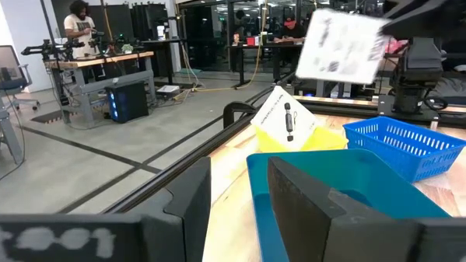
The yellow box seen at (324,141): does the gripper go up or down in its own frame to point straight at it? down
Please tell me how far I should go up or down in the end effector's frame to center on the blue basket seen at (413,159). down 12.2 cm
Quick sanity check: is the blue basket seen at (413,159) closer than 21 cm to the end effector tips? no
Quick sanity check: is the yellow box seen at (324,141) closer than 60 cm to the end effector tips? yes
